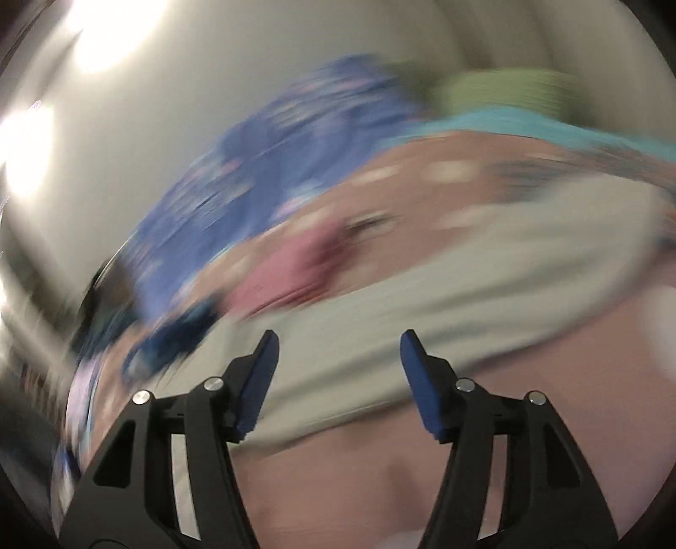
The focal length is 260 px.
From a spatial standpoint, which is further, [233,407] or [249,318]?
[249,318]

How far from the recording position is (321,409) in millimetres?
164

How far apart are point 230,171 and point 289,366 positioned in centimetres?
92.8

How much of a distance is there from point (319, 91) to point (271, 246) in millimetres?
705

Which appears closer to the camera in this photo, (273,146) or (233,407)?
(233,407)

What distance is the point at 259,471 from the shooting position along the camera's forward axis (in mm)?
153

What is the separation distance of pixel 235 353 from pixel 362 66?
1.098 m

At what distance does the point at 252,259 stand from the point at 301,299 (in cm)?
33.9

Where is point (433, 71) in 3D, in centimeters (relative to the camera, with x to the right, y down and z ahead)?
(45.0, -93.8, 92.1)

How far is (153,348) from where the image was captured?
42.3 cm

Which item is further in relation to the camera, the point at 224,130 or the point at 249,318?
the point at 224,130

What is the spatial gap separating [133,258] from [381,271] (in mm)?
1272

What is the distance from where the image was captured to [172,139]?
952 mm

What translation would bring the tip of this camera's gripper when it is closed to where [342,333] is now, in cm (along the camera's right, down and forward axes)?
(0.2, 1.9, 8.0)

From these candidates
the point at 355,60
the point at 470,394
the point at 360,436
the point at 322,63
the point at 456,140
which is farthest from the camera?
the point at 322,63

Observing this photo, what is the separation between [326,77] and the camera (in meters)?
0.850

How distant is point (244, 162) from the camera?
908mm

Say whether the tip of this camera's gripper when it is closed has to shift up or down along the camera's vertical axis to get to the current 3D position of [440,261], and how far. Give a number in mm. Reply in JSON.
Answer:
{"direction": "up", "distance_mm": 41}

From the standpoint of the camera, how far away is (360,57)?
0.824 meters

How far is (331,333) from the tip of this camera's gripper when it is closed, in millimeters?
92

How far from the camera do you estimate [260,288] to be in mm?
387

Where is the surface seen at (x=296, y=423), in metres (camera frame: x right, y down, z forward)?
(-0.032, 0.116, 0.165)

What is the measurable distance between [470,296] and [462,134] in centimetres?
49.3

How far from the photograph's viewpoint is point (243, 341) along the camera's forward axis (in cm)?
28.8

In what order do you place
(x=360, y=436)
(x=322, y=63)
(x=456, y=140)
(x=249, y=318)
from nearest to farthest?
(x=360, y=436) < (x=249, y=318) < (x=456, y=140) < (x=322, y=63)

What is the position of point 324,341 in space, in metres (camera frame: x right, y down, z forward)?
(-0.013, 0.064, 0.215)

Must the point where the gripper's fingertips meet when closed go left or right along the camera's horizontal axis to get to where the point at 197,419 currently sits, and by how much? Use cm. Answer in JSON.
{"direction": "left", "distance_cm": 4.2}
